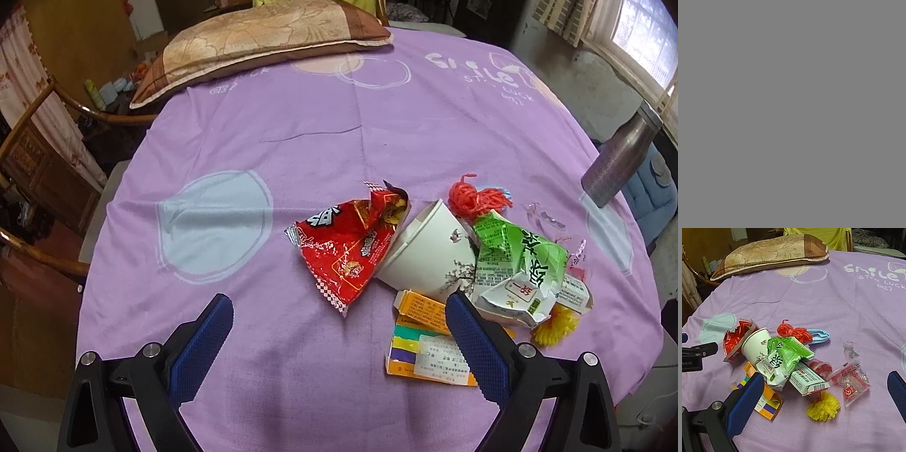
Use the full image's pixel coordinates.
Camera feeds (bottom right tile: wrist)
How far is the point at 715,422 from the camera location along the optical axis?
6.3 centimetres

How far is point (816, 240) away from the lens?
63.8cm

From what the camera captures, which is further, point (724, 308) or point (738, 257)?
point (738, 257)

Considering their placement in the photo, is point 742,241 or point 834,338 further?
point 742,241

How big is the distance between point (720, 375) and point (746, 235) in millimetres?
2544

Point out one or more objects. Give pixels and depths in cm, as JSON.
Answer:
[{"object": "yellow pompom", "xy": [824, 406], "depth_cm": 22.2}, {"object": "white box", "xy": [808, 379], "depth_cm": 20.6}, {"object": "yellow-draped chair", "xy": [818, 228], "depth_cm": 102.4}]

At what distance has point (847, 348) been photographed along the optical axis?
0.320 meters

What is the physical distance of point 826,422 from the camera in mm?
234

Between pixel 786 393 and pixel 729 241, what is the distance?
2667 millimetres

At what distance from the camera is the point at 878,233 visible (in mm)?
2127

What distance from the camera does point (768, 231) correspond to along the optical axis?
1.910 meters

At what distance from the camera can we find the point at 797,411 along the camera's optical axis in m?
0.257

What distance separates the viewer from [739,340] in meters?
0.308

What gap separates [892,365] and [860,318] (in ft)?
0.511

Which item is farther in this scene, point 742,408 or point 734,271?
point 734,271

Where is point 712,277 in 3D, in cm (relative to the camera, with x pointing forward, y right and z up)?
(67.5, -44.5, 30.9)

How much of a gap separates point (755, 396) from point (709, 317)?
1.626 ft

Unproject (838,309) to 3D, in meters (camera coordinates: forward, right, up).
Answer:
(0.402, 0.122, 0.083)
